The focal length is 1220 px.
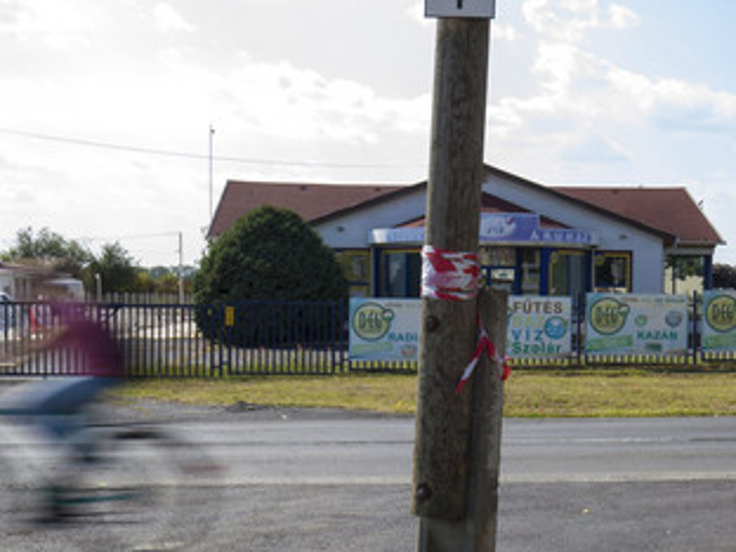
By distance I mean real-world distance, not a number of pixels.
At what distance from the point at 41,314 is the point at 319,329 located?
17400 millimetres

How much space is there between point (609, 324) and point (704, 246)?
2069 cm

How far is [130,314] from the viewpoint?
962 inches

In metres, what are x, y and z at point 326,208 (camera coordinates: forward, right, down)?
(47.36, -1.53, -2.59)

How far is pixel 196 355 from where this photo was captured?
1005 inches

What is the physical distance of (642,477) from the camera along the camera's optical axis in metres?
10.4

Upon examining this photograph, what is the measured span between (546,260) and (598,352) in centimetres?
1308

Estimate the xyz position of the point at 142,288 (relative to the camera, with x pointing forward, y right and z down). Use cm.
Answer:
(7131, -1268, 73)

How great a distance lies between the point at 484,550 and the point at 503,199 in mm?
37826

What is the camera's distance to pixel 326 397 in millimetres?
20147

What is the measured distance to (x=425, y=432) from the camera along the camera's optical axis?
17.1 feet

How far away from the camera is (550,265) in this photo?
4042 centimetres

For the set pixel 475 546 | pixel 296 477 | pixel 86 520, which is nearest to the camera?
pixel 475 546

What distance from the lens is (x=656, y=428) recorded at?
15.2 meters

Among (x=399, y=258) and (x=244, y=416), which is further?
(x=399, y=258)

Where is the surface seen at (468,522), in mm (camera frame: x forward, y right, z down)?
(5155, 427, 1042)

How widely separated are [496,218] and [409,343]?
12522mm

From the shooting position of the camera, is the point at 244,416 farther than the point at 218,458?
Yes

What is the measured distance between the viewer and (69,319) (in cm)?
856

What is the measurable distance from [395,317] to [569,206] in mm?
17721

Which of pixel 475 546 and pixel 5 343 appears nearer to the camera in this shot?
pixel 475 546

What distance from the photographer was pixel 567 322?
2728cm

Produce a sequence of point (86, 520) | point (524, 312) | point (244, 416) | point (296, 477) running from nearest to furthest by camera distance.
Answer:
1. point (86, 520)
2. point (296, 477)
3. point (244, 416)
4. point (524, 312)
